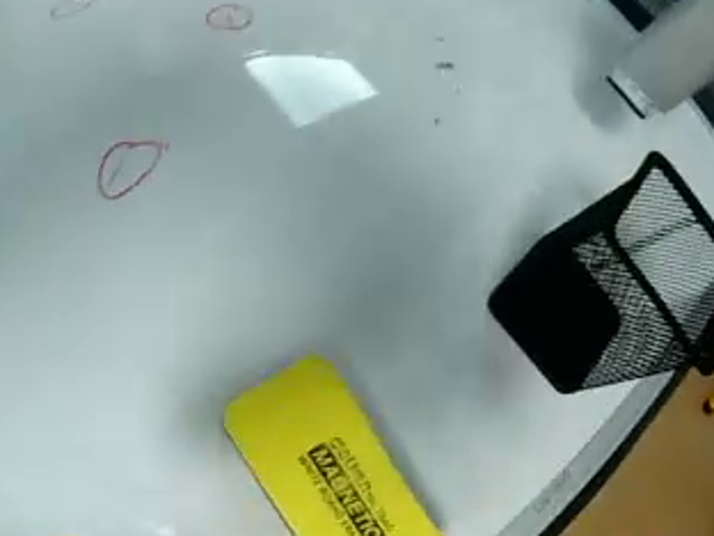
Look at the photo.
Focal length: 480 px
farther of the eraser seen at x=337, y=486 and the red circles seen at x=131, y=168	the red circles
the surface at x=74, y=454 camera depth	16.9 centimetres
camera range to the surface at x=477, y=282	25.1 centimetres
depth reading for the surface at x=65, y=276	19.5 centimetres
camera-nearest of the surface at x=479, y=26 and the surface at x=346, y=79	the surface at x=346, y=79
